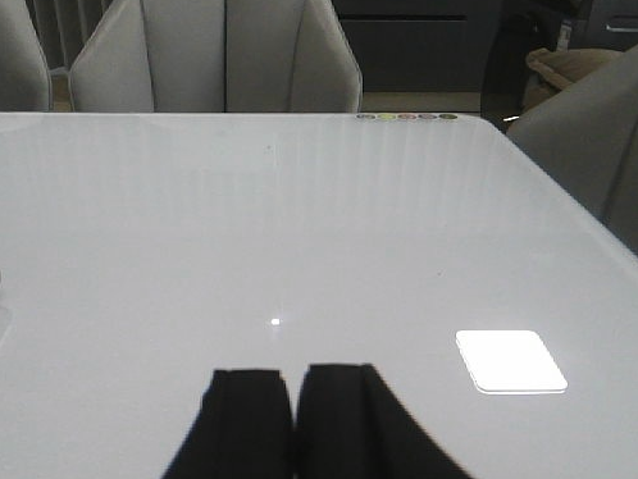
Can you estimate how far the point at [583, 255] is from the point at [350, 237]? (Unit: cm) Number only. 19.9
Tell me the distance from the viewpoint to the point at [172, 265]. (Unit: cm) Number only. 50.4
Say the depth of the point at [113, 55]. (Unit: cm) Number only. 103.9
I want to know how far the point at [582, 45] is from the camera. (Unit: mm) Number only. 1709
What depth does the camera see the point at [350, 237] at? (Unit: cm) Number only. 56.4
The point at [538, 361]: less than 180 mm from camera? No.
